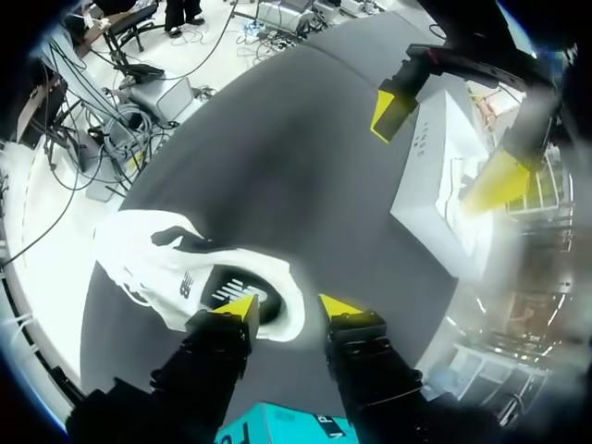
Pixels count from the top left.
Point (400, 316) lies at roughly 12 inches from the camera.
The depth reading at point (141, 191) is 9 inches.
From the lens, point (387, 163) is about 13 inches away.
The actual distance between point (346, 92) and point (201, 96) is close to 42 inches.
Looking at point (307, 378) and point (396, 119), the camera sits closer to point (396, 119).
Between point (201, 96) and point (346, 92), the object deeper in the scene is point (201, 96).
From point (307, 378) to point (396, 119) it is 15 inches.
